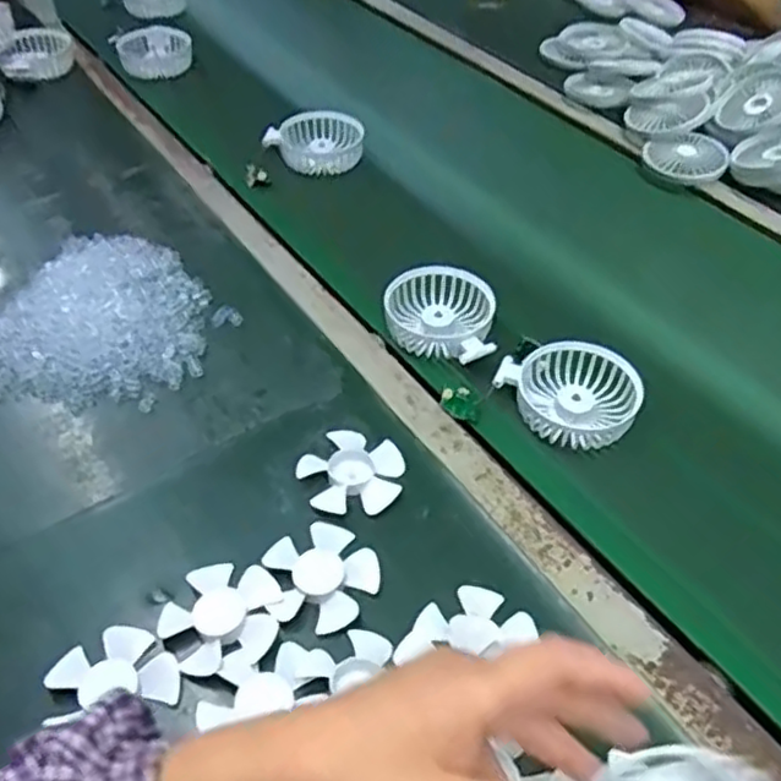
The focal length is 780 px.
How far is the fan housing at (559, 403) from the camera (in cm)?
60.1
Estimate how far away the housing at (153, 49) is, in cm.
104.5
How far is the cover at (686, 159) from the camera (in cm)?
85.9
